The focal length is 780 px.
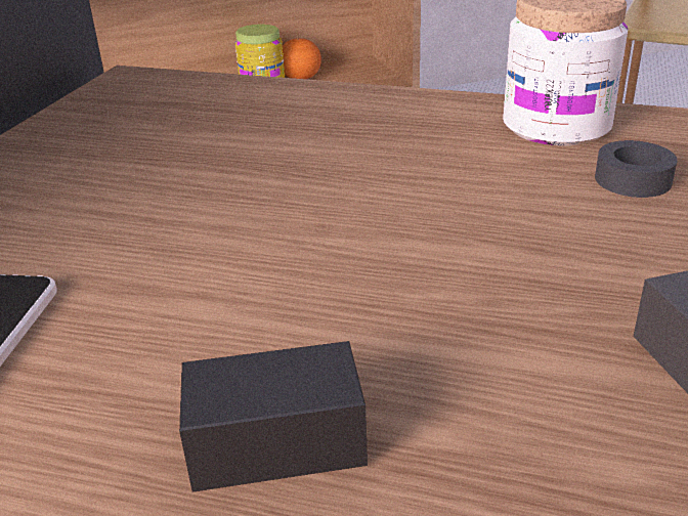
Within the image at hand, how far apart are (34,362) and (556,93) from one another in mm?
400

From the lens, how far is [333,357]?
33.6cm

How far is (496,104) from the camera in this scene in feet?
2.213

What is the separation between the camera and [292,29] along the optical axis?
1.506 meters

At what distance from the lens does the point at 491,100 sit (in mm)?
683

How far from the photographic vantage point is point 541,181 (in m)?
0.548

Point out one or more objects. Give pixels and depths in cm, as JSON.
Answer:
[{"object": "box", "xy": [271, 416], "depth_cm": 30.8}, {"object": "jar", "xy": [564, 70], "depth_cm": 56.1}]

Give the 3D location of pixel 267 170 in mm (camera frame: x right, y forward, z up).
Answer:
(-57, 579, 65)

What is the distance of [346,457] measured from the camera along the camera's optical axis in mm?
325

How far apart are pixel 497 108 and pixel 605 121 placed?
0.106 metres

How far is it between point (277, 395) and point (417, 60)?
117.7cm

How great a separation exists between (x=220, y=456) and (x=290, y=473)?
0.103ft

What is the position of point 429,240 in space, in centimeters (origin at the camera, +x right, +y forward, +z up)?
(5.4, 48.6, 1.1)

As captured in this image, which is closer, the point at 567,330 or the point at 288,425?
the point at 288,425

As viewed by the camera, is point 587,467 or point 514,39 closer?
point 587,467

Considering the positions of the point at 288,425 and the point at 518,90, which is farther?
the point at 518,90

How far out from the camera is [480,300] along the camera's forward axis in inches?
16.92

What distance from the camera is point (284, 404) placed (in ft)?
1.025
